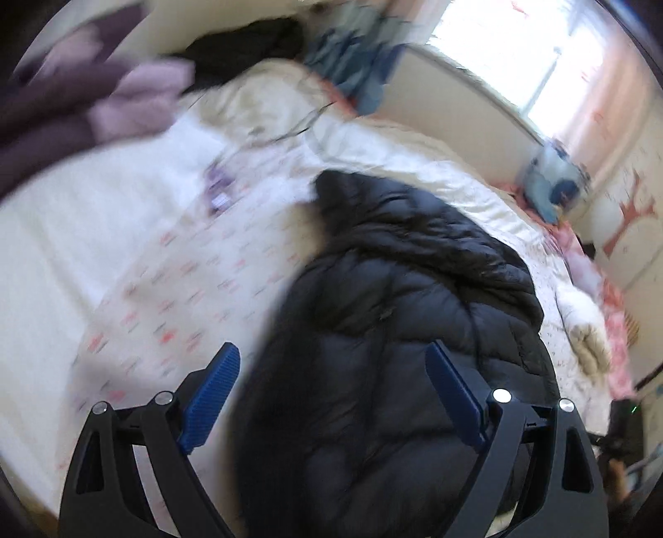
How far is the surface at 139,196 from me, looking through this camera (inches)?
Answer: 9.1 in.
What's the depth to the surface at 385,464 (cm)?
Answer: 16.9 cm.
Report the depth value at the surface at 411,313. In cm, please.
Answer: 29.8 cm.
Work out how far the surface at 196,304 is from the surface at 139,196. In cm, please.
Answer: 15.8 cm.
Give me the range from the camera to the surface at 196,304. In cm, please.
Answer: 22.7 cm.
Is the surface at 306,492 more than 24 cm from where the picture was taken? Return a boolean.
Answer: False
